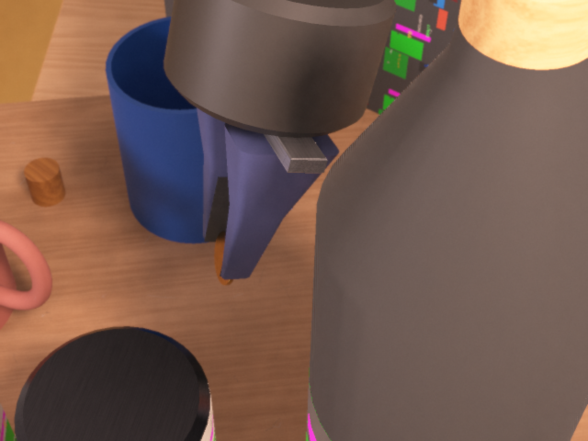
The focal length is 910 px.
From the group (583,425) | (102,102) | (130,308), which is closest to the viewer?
(583,425)

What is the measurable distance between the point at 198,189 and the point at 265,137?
0.185 m

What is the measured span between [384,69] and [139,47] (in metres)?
0.163

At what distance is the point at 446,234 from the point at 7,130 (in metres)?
0.463

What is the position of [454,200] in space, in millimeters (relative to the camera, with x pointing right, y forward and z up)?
(36, 204, 4)

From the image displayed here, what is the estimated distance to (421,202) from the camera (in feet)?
0.683

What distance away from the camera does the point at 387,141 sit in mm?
218

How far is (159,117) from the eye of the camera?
0.469 metres

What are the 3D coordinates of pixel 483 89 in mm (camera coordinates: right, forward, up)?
(40, 194, 28)

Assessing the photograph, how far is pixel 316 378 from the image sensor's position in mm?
279

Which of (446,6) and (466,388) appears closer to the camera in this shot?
(466,388)

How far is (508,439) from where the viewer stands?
24.3 centimetres

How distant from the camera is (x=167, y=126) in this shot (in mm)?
472

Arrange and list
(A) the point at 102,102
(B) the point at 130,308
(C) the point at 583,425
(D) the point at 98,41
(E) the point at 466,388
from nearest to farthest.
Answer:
(E) the point at 466,388
(C) the point at 583,425
(B) the point at 130,308
(A) the point at 102,102
(D) the point at 98,41

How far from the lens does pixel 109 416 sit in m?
0.340

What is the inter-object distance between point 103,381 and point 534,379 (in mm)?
185

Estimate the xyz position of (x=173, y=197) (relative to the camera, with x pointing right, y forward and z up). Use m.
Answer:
(-0.068, 0.512, 0.013)

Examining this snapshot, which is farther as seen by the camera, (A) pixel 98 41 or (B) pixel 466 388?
(A) pixel 98 41

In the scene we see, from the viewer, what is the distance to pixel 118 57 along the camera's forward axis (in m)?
0.506

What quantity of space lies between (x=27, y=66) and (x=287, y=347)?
1.598 metres

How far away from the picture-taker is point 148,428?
0.337 m

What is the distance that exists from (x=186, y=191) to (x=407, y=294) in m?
0.308

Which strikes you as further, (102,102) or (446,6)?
(102,102)
